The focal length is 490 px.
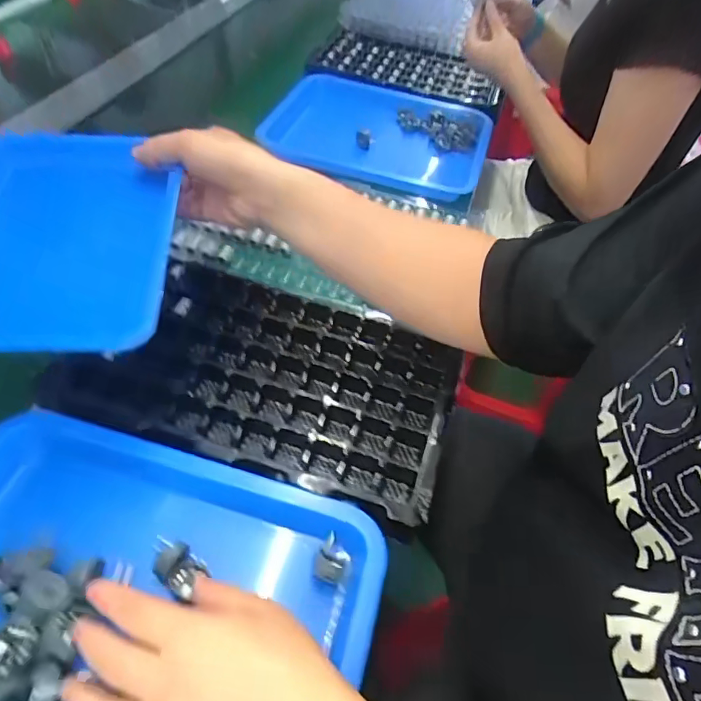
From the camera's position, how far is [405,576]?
448 millimetres

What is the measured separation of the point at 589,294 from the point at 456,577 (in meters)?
0.277

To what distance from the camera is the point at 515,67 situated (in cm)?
92.6

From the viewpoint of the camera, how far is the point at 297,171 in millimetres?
412

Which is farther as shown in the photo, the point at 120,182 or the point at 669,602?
the point at 120,182

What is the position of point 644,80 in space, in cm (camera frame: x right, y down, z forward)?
(37.6, -34.5, 62.7)

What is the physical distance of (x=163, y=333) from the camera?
48.7 centimetres

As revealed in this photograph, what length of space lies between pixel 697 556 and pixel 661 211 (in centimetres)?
19.8

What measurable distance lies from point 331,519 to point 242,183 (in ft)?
0.937

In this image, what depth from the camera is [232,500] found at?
0.394m

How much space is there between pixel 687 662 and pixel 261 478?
28.6 centimetres

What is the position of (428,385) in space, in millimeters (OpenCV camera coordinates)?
(80, 36, 502)

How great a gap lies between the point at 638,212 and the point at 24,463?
0.491m

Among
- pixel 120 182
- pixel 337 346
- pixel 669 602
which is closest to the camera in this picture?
pixel 669 602

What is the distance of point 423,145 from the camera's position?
0.807 meters

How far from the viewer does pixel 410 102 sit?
86.5 centimetres

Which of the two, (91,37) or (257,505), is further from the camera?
(91,37)

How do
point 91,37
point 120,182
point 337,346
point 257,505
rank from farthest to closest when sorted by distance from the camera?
point 91,37 → point 337,346 → point 120,182 → point 257,505

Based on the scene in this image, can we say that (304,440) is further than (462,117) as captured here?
No

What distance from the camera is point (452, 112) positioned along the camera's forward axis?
0.846m

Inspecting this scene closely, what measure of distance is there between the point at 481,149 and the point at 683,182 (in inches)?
22.33

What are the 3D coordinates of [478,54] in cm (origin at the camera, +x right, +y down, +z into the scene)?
(21.7, -50.4, 83.4)

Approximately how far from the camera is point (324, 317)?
52.9 centimetres
